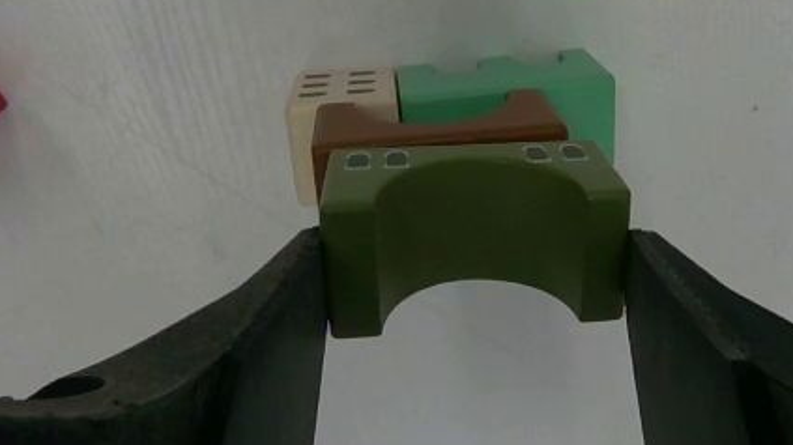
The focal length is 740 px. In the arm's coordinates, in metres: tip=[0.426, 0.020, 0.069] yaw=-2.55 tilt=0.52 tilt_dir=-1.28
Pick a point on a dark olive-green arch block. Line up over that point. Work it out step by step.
Dark olive-green arch block: pixel (524, 214)
Going straight down, the gripper lands at: (482, 218)
Offset right in the picture: about 0.009 m
Offset up in the picture: about 0.001 m
Picture right, in the arm's axes = (cos(yaw), sin(yaw)) = (cos(-2.55), sin(-2.55)) = (-0.830, -0.558)
Picture up, in the arm's axes = (-sin(yaw), cos(yaw)) = (0.558, -0.830)
Move = offset right * picture right + offset up * picture up = 0.009 * (-0.830, -0.558) + 0.001 * (0.558, -0.830) = (-0.007, -0.006) m
Goal = tip + move = (0.426, 0.020) + (-0.007, -0.006) = (0.419, 0.014) m
Length of the move = sqrt((-0.007)^2 + (-0.006)^2) = 0.009 m
Lined up before the move (within 0.02 m)? 0.009 < 0.02, so yes
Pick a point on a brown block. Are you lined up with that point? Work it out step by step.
Brown block: pixel (346, 126)
Going straight down, the gripper lands at: (482, 218)
Offset right in the picture: about -0.027 m
Offset up in the picture: about 0.010 m
Picture right, in the arm's axes = (cos(yaw), sin(yaw)) = (cos(-2.55), sin(-2.55)) = (-0.830, -0.558)
Picture up, in the arm's axes = (-sin(yaw), cos(yaw)) = (0.558, -0.830)
Move = offset right * picture right + offset up * picture up = -0.027 * (-0.830, -0.558) + 0.010 * (0.558, -0.830) = (0.028, 0.007) m
Goal = tip + move = (0.426, 0.020) + (0.028, 0.007) = (0.454, 0.027) m
Length of the move = sqrt(0.028^2 + 0.007^2) = 0.029 m
Lined up (within 0.02 m)? 0.029 >= 0.02, so no
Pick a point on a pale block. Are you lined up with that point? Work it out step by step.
Pale block: pixel (371, 88)
Going straight down, the gripper lands at: (482, 218)
Offset right in the picture: about -0.021 m
Offset up in the picture: about 0.010 m
Picture right, in the arm's axes = (cos(yaw), sin(yaw)) = (cos(-2.55), sin(-2.55)) = (-0.830, -0.558)
Picture up, in the arm's axes = (-sin(yaw), cos(yaw)) = (0.558, -0.830)
Move = offset right * picture right + offset up * picture up = -0.021 * (-0.830, -0.558) + 0.010 * (0.558, -0.830) = (0.023, 0.003) m
Goal = tip + move = (0.426, 0.020) + (0.023, 0.003) = (0.449, 0.023) m
Length of the move = sqrt(0.023^2 + 0.003^2) = 0.023 m
Lined up (within 0.02 m)? 0.023 >= 0.02, so no
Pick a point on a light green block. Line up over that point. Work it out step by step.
Light green block: pixel (578, 86)
Going straight down, the gripper lands at: (482, 218)
Offset right in the picture: about 0.035 m
Offset up in the picture: about 0.010 m
Picture right, in the arm's axes = (cos(yaw), sin(yaw)) = (cos(-2.55), sin(-2.55)) = (-0.830, -0.558)
Picture up, in the arm's axes = (-sin(yaw), cos(yaw)) = (0.558, -0.830)
Move = offset right * picture right + offset up * picture up = 0.035 * (-0.830, -0.558) + 0.010 * (0.558, -0.830) = (-0.023, -0.028) m
Goal = tip + move = (0.426, 0.020) + (-0.023, -0.028) = (0.403, -0.008) m
Length of the move = sqrt((-0.023)^2 + (-0.028)^2) = 0.036 m
Lined up before the move (within 0.02 m)? 0.036 >= 0.02, so no
